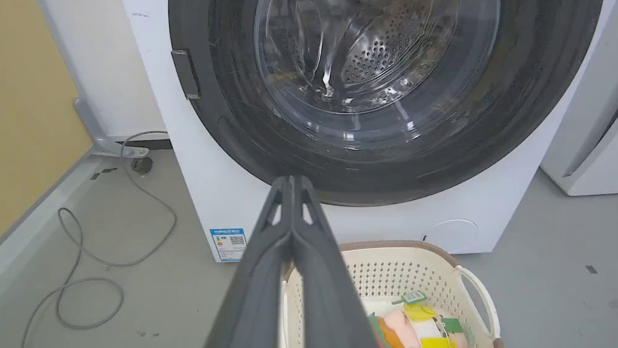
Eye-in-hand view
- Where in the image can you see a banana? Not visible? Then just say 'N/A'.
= N/A
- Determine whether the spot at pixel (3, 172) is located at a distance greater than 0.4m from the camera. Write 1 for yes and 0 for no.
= 1
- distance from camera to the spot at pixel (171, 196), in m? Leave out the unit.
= 0.907
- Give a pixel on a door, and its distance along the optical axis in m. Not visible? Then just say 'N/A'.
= (215, 108), 0.399m
